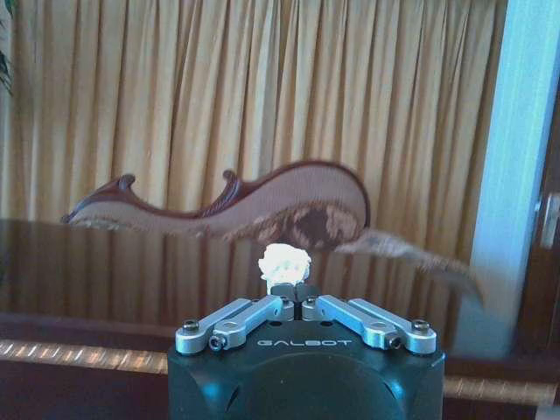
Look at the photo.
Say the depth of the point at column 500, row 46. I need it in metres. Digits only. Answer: 2.419
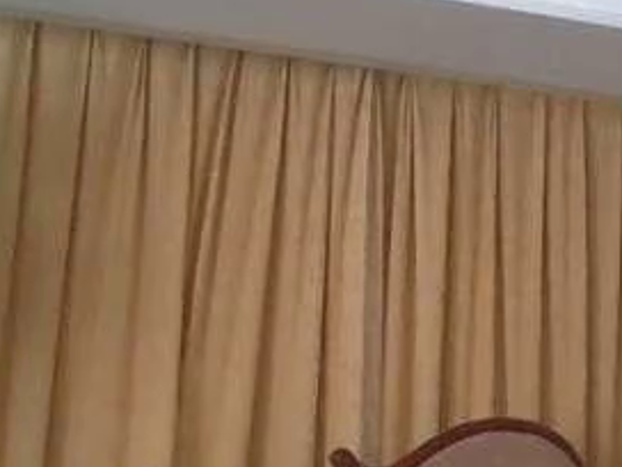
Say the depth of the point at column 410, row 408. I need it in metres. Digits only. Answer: 3.222
